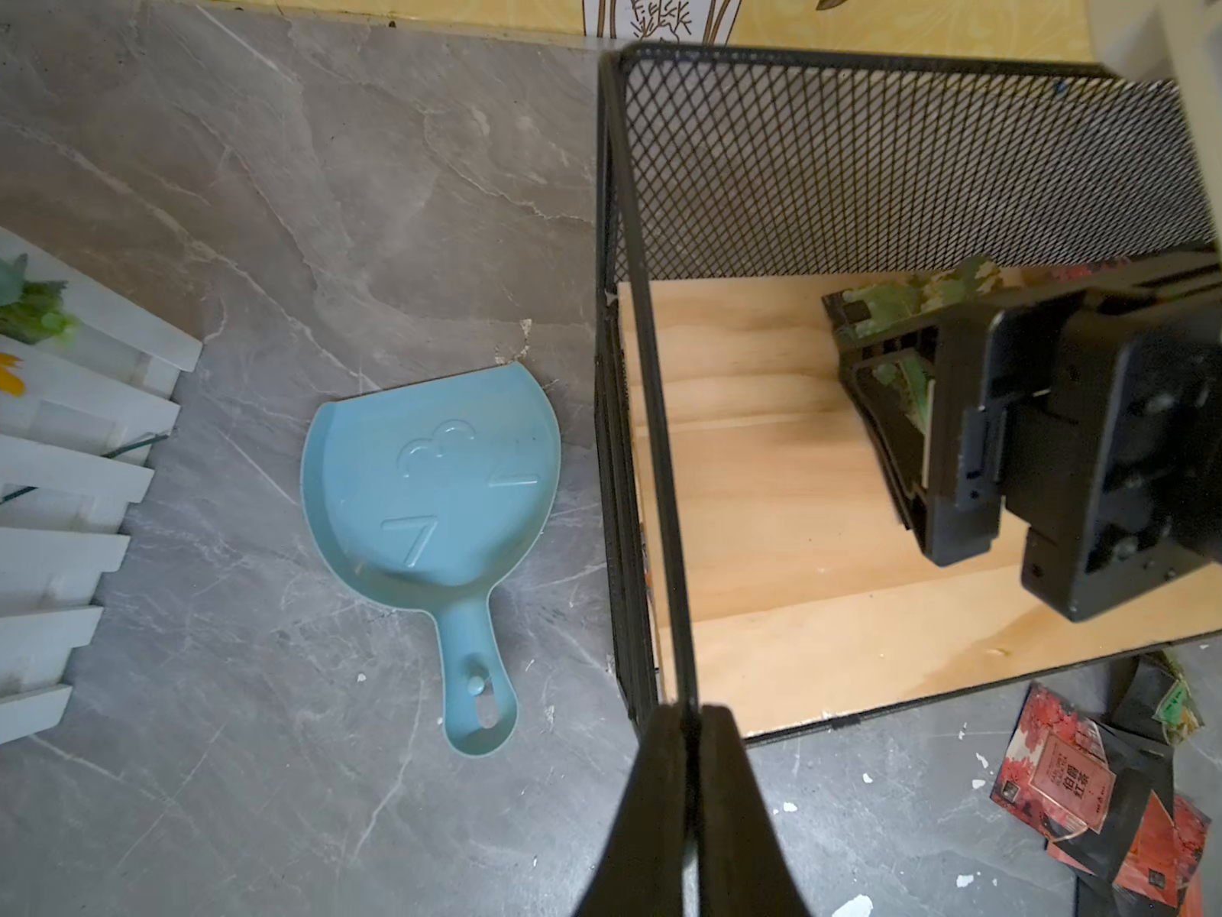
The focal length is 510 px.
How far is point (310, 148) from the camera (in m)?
0.344
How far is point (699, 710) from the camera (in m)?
0.088
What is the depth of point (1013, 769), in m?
0.340
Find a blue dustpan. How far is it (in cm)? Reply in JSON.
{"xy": [431, 463], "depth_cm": 31.6}
